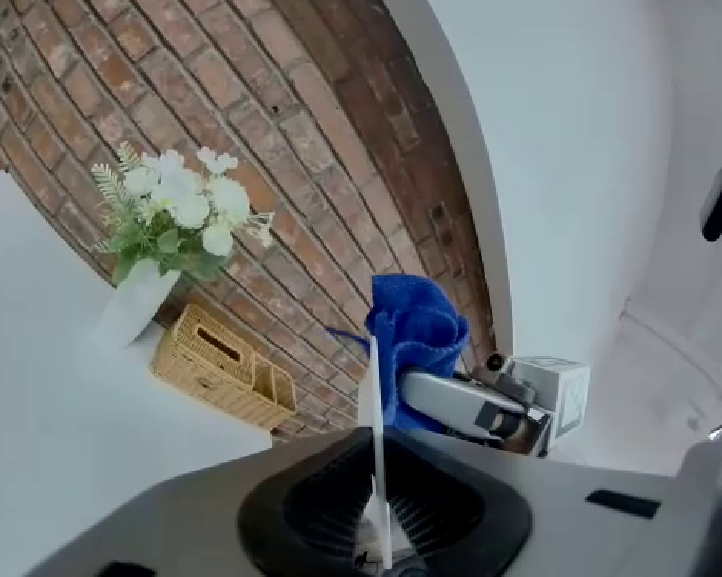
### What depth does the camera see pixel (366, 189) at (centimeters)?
Around 44.3 centimeters.

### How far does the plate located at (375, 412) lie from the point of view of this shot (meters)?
Around 0.101 meters.

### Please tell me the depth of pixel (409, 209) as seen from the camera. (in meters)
Around 0.492 meters.

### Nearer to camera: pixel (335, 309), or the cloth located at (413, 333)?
The cloth located at (413, 333).

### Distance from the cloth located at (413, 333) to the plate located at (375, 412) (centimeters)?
Around 5.6 centimeters.

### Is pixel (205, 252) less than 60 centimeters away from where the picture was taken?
Yes.

